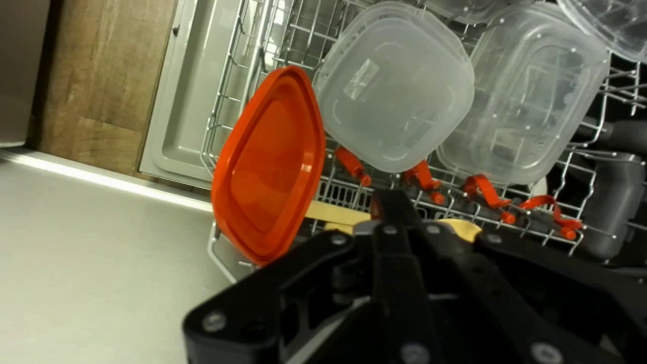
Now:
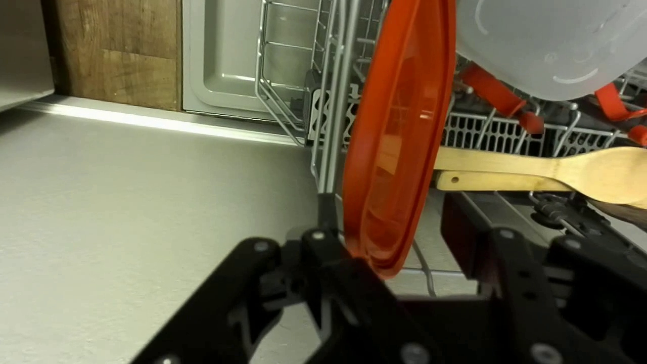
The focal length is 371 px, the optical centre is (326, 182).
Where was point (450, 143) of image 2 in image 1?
[333, 202]
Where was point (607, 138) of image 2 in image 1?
[442, 211]
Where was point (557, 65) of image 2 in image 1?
[385, 148]
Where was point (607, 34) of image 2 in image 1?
[409, 132]
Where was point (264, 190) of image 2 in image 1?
[195, 244]
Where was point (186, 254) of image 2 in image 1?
[111, 277]
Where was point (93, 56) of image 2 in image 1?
[69, 121]
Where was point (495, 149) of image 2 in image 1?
[364, 209]
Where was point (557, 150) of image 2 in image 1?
hidden
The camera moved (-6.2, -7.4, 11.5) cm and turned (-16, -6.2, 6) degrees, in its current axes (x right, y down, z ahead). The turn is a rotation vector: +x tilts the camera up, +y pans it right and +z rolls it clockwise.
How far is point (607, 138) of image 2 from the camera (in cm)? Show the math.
In image 1: (442, 211)
Lens distortion: small
Corrected for the turn = (442, 211) rotated by (16, 6.2, -6) degrees = (488, 90)
Disparity in x = 488 - 607 = -119 px
Pixels from centre = 488 - 326 = 162 px
Depth = (focal length * move right - pixels from centre * move ahead) / disparity = (371 * (-6.2) - 162 * 11.5) / (-119) = (-2300.2 - 1863) / (-119) = -4163.2 / (-119) = 35.0 cm
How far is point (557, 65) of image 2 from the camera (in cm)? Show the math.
In image 1: (385, 148)
Lens distortion: small
Corrected for the turn = (385, 148) rotated by (16, 6.2, -6) degrees = (423, 27)
Disparity in x = 423 - 557 = -134 px
Pixels from centre = 423 - 326 = 97 px
Depth = (focal length * move right - pixels from centre * move ahead) / disparity = (371 * (-6.2) - 97 * 11.5) / (-134) = (-2300.2 - 1115.5) / (-134) = -3415.7 / (-134) = 25.5 cm
